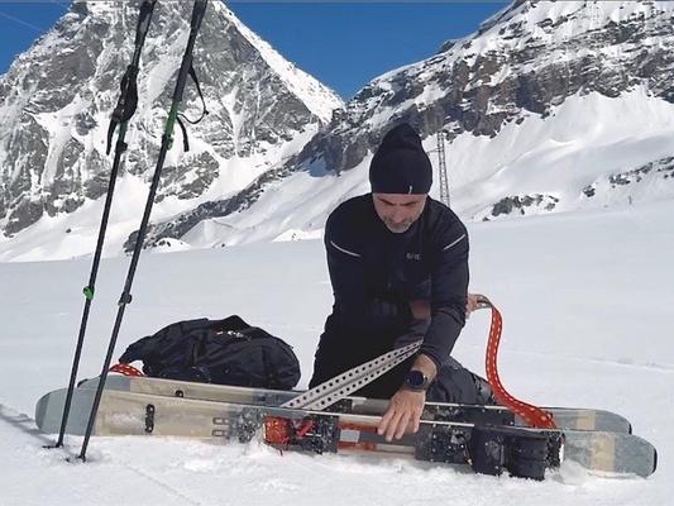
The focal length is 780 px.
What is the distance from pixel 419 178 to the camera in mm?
3945

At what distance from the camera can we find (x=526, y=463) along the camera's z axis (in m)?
3.51

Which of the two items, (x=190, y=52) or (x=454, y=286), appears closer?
(x=190, y=52)

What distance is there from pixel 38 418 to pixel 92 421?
1.77ft

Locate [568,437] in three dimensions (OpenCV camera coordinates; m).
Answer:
(1.06, 0.84, 3.59)

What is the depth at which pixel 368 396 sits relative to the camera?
440 cm

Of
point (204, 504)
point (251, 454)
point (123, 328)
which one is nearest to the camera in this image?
point (204, 504)

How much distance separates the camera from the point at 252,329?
5114 mm

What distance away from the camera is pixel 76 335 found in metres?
8.56

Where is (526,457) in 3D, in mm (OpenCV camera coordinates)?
(849, 914, 3507)

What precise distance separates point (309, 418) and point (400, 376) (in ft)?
2.35

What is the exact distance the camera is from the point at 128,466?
339 centimetres

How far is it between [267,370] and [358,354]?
0.64 metres

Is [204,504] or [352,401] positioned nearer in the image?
[204,504]

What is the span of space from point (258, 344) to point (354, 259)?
35.7 inches

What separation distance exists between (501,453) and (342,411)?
968mm

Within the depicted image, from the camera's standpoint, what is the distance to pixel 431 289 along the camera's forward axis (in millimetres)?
4097

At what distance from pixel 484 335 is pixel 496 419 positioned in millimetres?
4870

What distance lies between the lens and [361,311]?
171 inches

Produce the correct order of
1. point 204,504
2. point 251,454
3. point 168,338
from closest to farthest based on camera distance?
point 204,504, point 251,454, point 168,338

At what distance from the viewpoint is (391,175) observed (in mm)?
3943

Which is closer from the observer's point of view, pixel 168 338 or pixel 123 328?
pixel 168 338

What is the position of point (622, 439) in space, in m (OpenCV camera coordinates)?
(1.30, 0.85, 3.58)
